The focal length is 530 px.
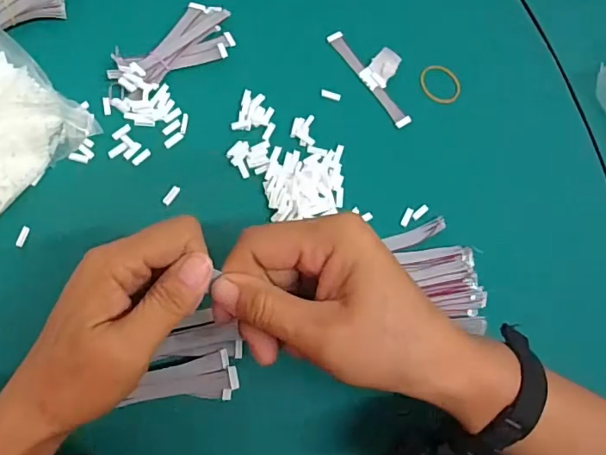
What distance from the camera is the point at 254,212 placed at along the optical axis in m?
0.34

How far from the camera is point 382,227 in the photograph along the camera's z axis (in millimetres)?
355

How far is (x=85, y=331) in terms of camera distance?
198mm

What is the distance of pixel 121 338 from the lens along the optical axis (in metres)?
0.20

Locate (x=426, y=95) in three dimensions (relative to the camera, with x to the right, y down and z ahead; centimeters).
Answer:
(10.1, -9.9, 39.9)

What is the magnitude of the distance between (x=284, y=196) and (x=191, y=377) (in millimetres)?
128

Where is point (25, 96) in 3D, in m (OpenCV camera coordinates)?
(-0.186, -0.093, 0.320)

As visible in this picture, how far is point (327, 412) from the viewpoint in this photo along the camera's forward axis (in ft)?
1.01

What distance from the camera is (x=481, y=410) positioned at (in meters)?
0.24

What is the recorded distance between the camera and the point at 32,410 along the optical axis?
0.20 metres

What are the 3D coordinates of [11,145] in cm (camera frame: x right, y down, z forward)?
(-19.0, -5.7, 30.9)

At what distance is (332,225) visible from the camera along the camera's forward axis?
0.23m

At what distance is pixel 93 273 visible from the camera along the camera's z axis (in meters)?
0.21
